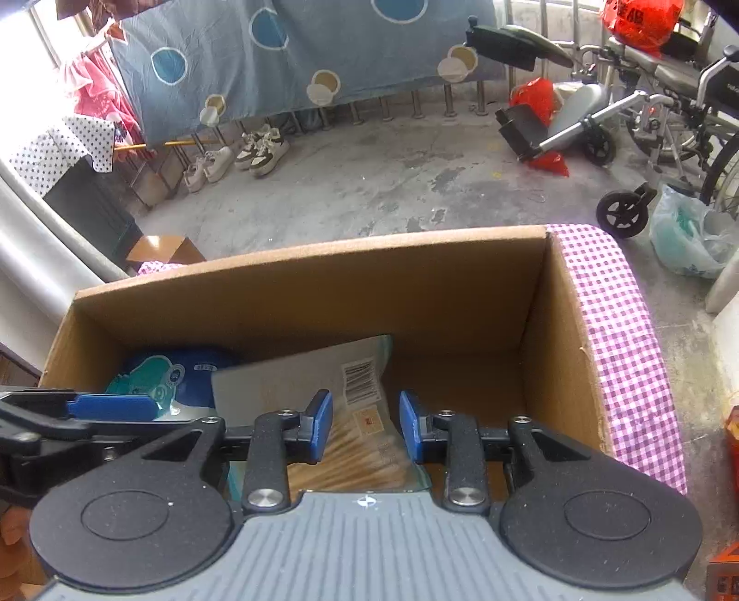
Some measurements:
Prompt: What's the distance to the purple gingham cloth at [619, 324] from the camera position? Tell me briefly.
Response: The camera is 21.8 cm from the purple gingham cloth at [619, 324].

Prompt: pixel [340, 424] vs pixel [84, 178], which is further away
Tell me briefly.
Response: Pixel [84, 178], by depth.

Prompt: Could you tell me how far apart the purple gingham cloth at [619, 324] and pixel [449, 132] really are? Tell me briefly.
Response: Just about 122.5 cm.

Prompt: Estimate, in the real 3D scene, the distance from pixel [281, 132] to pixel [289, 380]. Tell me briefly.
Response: Around 149.5 cm, point to point.

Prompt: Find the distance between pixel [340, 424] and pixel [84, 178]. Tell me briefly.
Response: Estimated: 139.8 cm.

